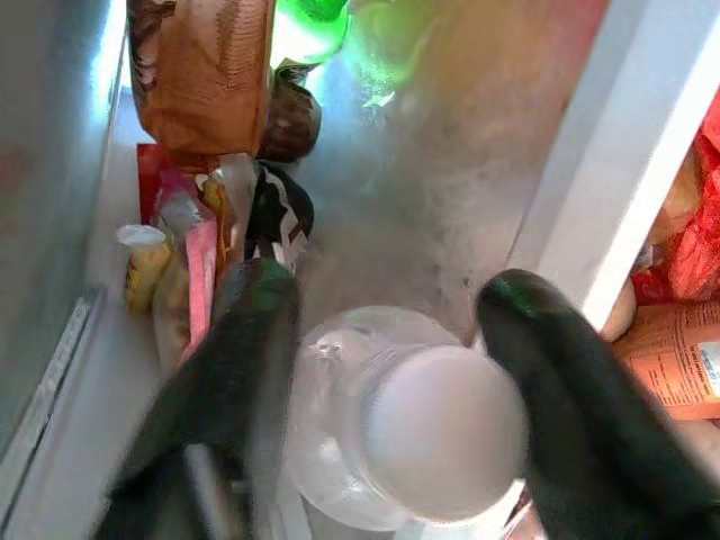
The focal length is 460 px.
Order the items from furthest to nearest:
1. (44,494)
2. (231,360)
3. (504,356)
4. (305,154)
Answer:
(305,154)
(44,494)
(504,356)
(231,360)

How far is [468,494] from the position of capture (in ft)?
0.244

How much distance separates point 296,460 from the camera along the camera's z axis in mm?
102

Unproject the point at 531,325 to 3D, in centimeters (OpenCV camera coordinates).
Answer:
(2.9, 1.0, 8.1)

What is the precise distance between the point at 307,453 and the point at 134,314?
38.4 centimetres

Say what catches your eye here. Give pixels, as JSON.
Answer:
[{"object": "clear round-lidded bottle", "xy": [405, 433]}]

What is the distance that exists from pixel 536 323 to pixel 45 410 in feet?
1.117

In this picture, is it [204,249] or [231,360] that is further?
[204,249]

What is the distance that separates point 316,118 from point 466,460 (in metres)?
0.393

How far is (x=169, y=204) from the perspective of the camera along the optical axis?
0.388 metres

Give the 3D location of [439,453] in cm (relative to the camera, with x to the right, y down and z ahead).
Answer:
(1.2, 3.0, 7.5)

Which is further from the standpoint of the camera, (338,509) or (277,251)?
(277,251)

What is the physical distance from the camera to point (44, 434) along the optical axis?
294 millimetres

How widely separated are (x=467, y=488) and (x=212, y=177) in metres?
0.306

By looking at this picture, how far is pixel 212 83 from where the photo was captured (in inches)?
11.20

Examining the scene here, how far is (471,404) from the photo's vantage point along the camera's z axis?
7.7 cm

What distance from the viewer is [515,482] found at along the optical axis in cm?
8.1

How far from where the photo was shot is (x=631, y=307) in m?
0.268
